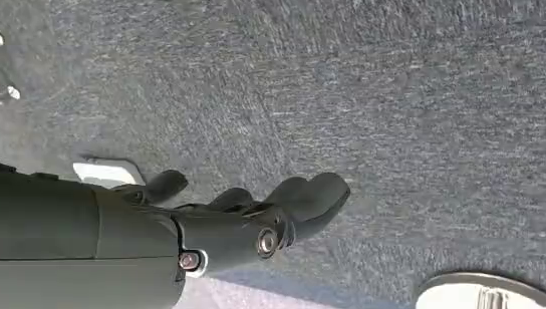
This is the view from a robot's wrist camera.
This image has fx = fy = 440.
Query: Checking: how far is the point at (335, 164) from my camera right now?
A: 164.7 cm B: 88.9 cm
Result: B
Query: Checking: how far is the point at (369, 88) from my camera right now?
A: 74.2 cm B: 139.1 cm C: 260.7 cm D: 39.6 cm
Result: A
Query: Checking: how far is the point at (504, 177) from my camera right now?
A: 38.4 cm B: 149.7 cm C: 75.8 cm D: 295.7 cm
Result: C
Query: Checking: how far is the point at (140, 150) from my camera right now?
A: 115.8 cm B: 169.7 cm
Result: A
